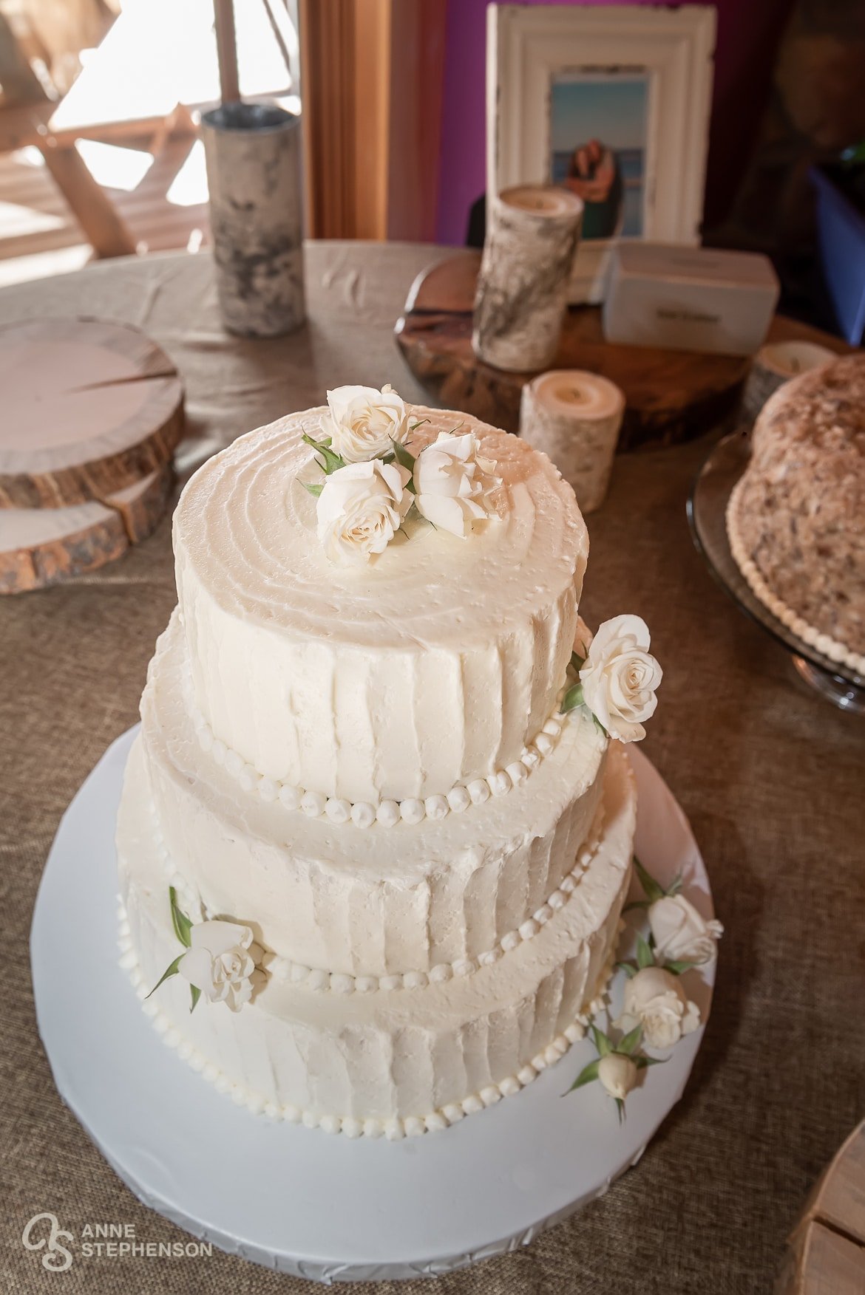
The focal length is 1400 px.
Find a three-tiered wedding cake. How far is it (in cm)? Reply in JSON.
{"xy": [378, 772], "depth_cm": 63.0}
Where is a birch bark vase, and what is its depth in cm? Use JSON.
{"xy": [256, 215], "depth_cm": 118.1}
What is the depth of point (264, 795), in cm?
64.7
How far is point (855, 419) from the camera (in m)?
0.918
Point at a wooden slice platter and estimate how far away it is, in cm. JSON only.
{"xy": [633, 368], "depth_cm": 118.4}
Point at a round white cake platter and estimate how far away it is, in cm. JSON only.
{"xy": [301, 1164], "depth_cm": 69.9}
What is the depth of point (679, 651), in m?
1.037
